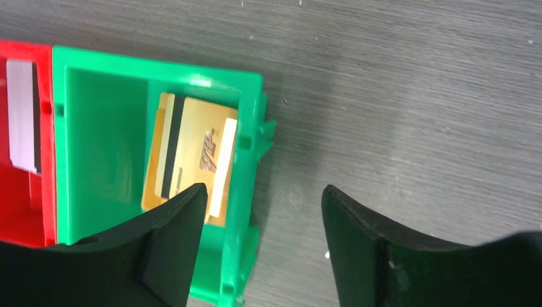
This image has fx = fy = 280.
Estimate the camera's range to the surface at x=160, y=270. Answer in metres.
0.086 m or so.

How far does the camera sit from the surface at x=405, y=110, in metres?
Looks like 0.199 m.

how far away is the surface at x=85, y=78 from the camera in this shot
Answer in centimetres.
16.5 cm or so.

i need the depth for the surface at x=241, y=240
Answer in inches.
6.3 in or so.

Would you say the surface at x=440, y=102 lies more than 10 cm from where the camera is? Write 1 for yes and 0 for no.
1

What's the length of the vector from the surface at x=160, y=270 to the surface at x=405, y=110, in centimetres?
Roughly 18.8 cm in a straight line.

